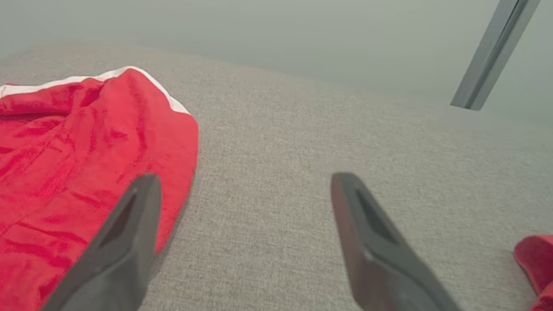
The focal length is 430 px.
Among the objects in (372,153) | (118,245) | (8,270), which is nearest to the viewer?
(118,245)

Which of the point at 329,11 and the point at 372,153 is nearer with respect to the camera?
the point at 372,153

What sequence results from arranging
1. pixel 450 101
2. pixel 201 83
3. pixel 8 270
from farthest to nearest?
pixel 450 101 → pixel 201 83 → pixel 8 270

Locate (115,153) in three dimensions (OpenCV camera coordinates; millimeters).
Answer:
(-99, -1, 259)

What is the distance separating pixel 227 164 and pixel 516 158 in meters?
0.274

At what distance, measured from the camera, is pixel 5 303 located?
16.6 centimetres

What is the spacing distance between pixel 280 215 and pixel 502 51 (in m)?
0.679

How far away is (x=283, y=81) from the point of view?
0.479 m

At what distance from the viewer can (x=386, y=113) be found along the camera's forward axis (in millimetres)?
442

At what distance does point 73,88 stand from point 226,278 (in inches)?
7.54

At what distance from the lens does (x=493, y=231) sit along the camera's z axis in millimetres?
303

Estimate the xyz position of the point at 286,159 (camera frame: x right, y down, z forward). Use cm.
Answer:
(0.7, 0.3, 33.0)

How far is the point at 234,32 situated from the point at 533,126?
19.19 inches

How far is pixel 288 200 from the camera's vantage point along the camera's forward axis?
11.48 inches

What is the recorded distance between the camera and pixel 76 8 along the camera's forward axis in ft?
2.446

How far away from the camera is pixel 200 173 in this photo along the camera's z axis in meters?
0.297

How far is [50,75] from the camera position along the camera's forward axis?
1.299 feet

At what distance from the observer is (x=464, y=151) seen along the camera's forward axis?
1.301ft

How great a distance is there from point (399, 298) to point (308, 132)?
305 mm

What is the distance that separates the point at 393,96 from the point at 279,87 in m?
0.136

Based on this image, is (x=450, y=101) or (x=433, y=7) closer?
(x=433, y=7)

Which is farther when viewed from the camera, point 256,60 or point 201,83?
point 256,60

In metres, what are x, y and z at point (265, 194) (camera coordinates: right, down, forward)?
(-0.008, 0.026, 0.292)
